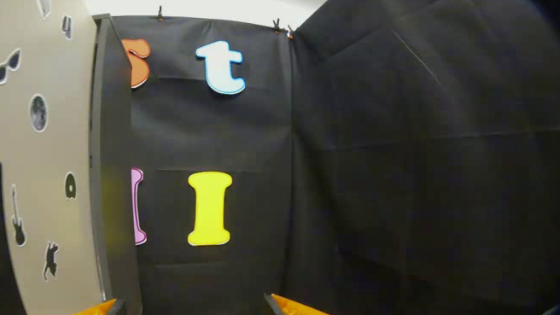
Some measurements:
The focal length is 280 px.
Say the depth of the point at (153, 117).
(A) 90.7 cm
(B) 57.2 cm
(A)
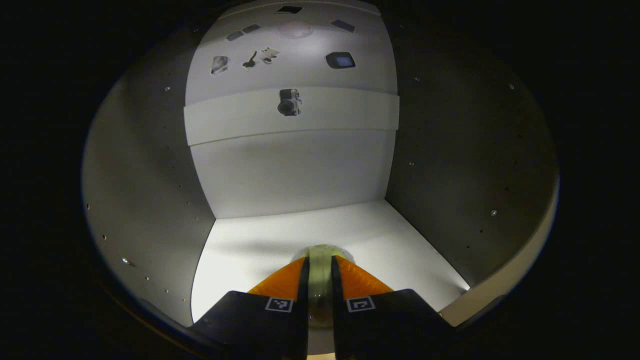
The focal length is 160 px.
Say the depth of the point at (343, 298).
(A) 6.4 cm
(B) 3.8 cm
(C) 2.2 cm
(A)
